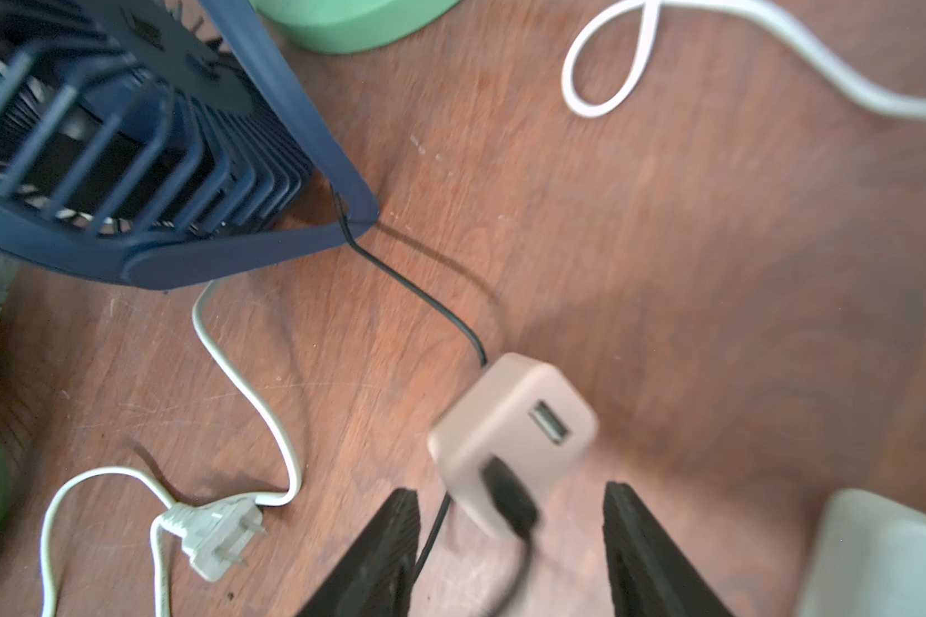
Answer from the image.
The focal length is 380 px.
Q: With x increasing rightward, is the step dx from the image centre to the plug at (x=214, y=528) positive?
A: no
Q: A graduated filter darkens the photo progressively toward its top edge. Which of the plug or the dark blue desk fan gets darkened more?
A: the dark blue desk fan
